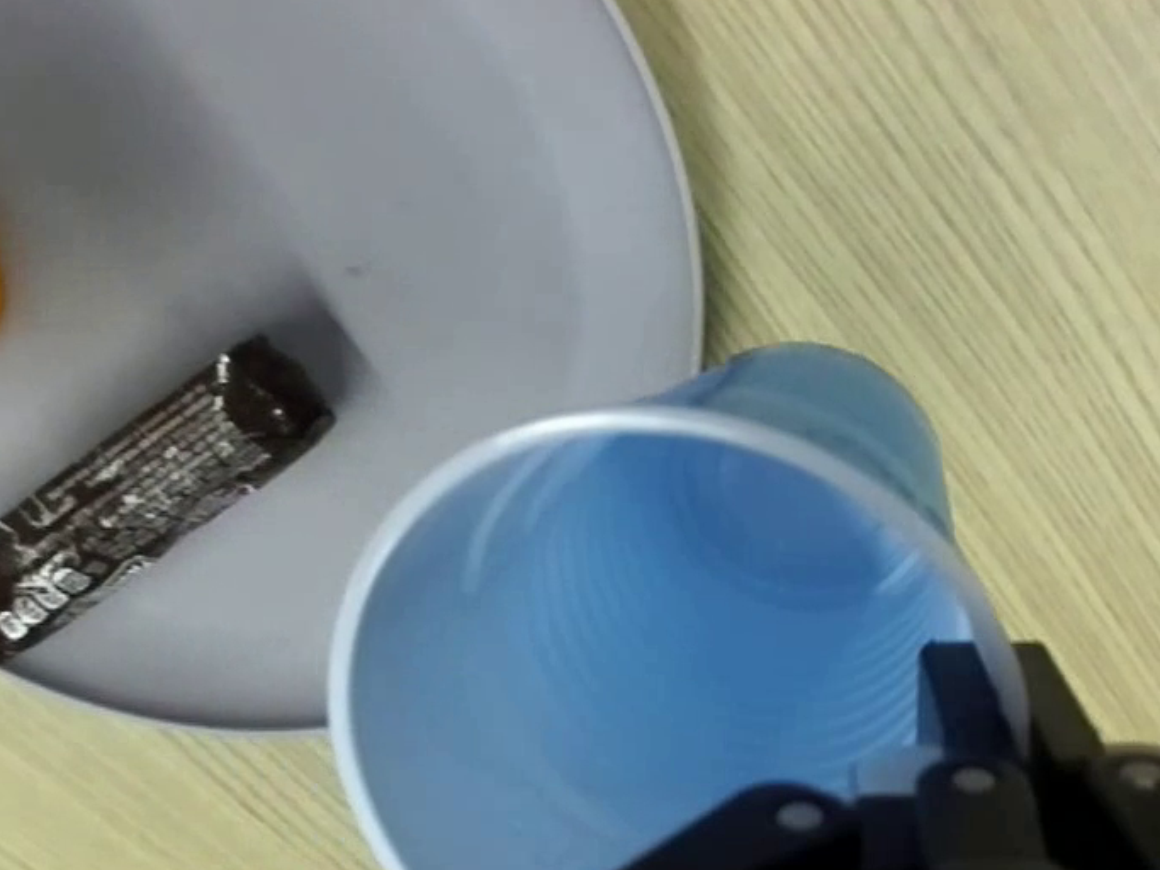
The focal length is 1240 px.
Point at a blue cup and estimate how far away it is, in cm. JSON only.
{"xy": [664, 578], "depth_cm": 24.2}
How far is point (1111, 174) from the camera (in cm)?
30.7
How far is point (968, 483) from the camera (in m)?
0.348
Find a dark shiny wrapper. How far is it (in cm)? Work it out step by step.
Position in the image: (213, 442)
Edge pixels: (92, 451), (165, 551)
Size in the image = √((165 - 92)² + (551 - 451)²) = 124 px
True size ≈ 3.1 cm
Distance from the camera = focal length × true size / size in the image = 1240 × 3.1 / 124 = 31.0 cm
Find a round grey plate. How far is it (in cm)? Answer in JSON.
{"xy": [364, 175], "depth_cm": 30.5}
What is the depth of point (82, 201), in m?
0.308
